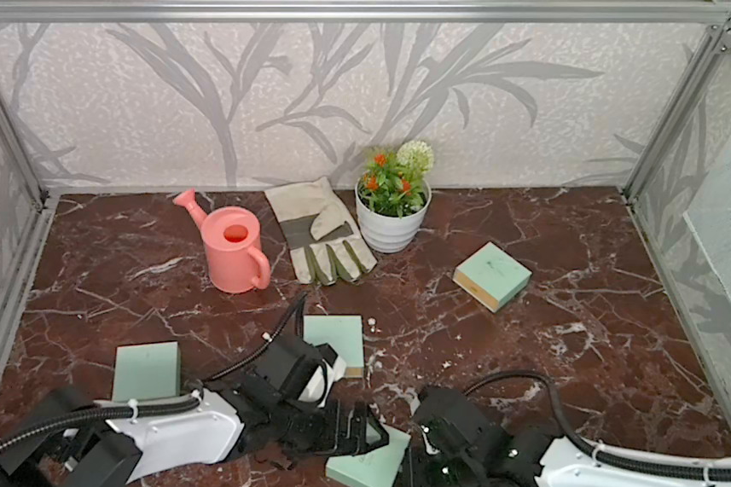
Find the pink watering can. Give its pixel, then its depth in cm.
(236, 263), 102.3 cm
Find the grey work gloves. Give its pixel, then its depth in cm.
(326, 248), 112.9 cm
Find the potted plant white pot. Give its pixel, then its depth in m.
(393, 192), 1.023 m
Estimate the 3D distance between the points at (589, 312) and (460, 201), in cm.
31.4
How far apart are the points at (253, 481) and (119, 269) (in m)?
0.456
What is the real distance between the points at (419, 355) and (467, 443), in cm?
33.3
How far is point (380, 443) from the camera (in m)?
0.821
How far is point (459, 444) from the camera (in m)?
0.688
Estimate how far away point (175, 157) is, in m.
1.215
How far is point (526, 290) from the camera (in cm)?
108.2
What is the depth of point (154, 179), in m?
1.258
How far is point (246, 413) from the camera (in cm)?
66.4
